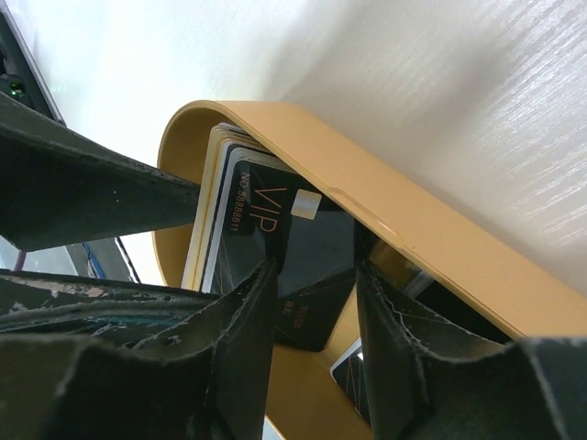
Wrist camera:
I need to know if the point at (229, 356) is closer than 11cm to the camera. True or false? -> true
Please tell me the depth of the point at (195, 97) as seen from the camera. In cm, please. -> ~21.0cm
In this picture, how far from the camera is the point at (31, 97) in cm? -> ~37.1cm
